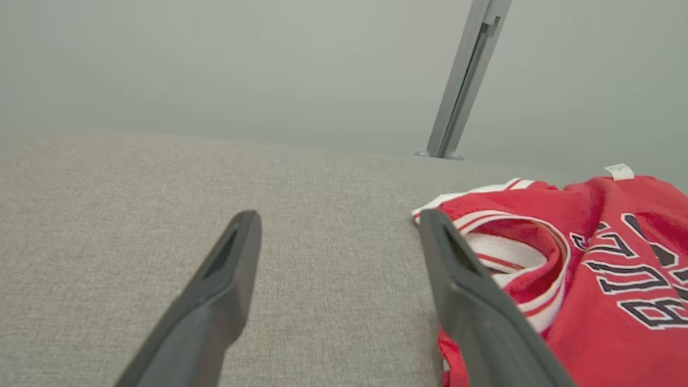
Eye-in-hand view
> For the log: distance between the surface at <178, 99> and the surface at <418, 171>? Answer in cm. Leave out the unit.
44.2
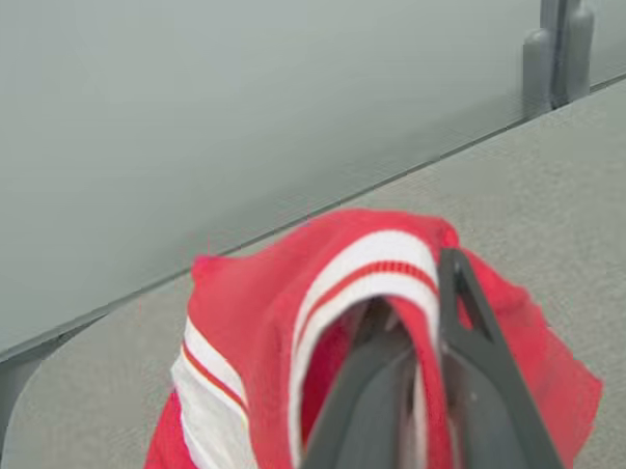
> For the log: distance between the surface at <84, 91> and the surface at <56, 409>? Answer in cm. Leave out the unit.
28.8
